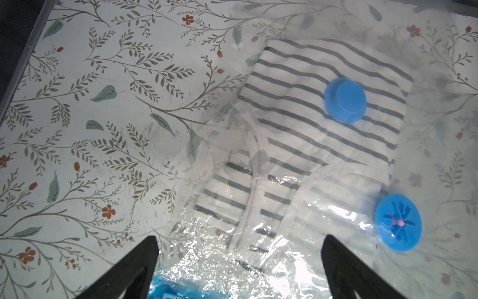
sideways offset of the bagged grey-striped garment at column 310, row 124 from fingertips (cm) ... right: 8.9
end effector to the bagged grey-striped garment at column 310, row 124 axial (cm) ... 13.5
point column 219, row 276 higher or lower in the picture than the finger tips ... lower
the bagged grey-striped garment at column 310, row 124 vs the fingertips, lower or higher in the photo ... higher
